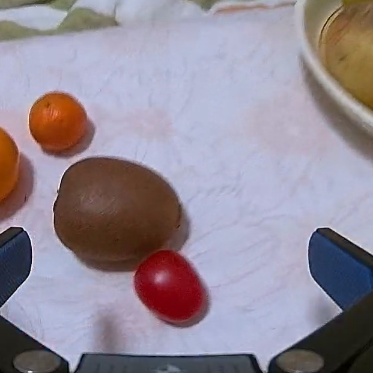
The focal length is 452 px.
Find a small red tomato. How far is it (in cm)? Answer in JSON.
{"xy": [170, 286], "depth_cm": 19.3}
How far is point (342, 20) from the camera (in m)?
0.24
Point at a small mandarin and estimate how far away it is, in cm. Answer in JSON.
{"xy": [57, 122], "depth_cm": 26.0}
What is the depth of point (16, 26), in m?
0.66
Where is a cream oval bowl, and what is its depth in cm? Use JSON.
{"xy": [316, 69], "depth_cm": 24.9}
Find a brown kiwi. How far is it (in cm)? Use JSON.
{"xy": [117, 216], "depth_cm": 20.5}
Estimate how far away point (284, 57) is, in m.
0.30
